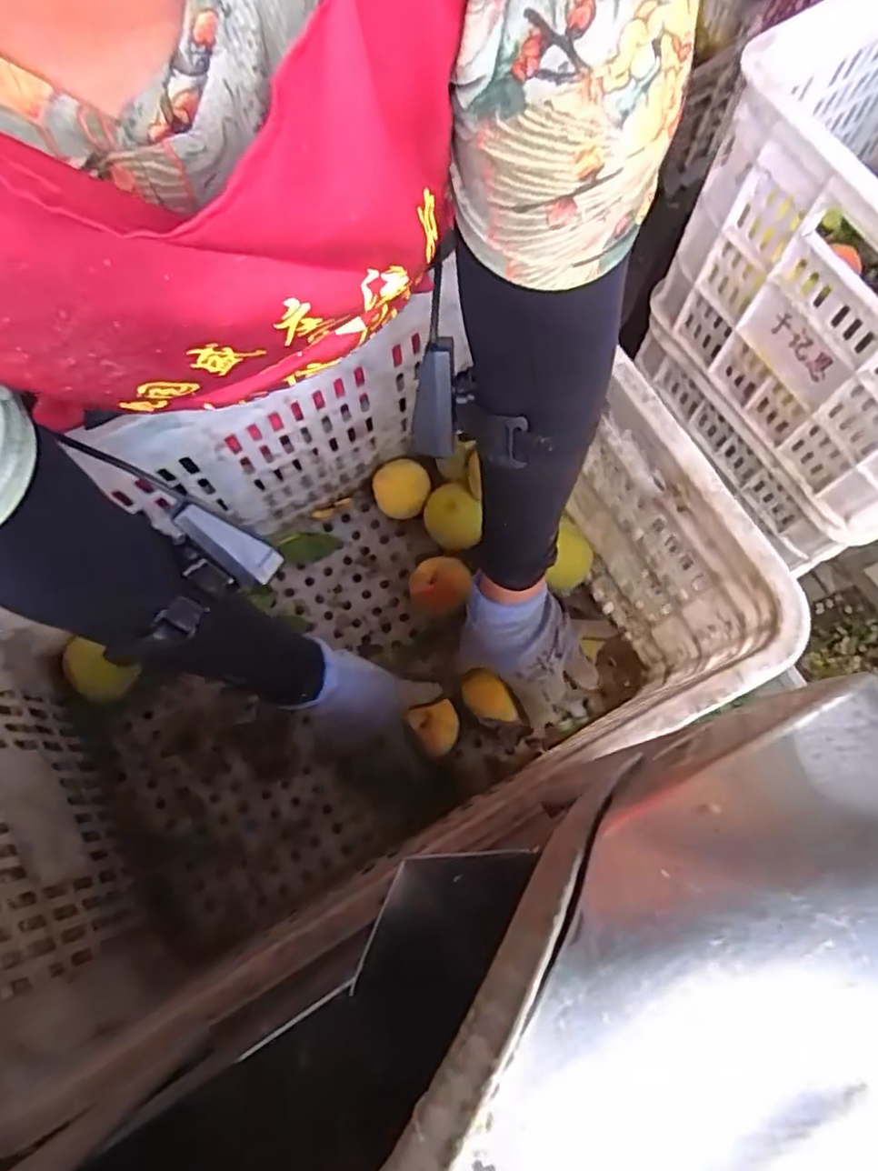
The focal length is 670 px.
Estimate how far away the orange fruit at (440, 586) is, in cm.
65.0
